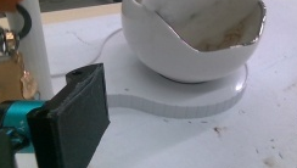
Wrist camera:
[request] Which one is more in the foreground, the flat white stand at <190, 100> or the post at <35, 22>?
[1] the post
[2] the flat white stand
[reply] 1
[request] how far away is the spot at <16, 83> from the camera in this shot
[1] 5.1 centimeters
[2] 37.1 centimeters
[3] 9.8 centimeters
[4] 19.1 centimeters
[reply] 4
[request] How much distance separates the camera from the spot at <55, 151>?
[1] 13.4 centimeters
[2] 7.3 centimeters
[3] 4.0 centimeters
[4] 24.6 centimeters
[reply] 2
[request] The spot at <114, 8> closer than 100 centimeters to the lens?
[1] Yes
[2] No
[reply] 1
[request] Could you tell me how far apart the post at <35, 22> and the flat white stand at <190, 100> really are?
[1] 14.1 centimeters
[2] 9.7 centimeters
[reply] 1
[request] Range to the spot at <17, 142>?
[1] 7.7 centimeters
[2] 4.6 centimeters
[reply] 1
